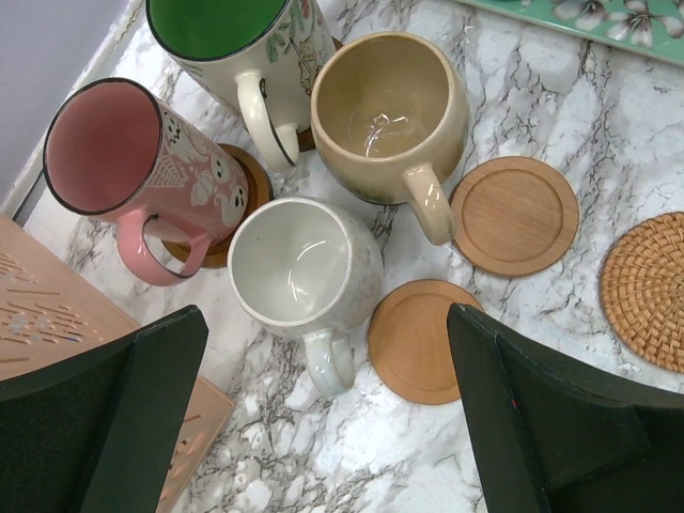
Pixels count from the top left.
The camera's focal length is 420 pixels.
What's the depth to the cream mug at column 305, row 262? about 32.4 cm
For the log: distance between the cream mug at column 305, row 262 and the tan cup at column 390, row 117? about 13.2 cm
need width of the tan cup about 9.3 cm
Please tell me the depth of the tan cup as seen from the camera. about 32.8 cm
